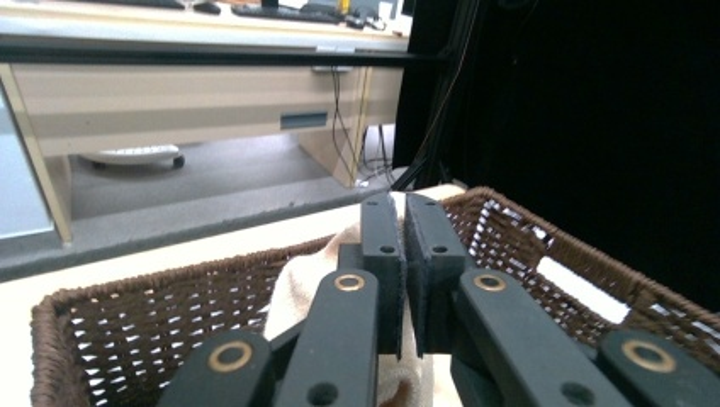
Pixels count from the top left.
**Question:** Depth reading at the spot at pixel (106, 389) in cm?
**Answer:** 24.9cm.

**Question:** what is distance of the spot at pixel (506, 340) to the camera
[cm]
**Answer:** 5.7cm.

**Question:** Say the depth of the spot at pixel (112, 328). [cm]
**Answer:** 23.0cm.

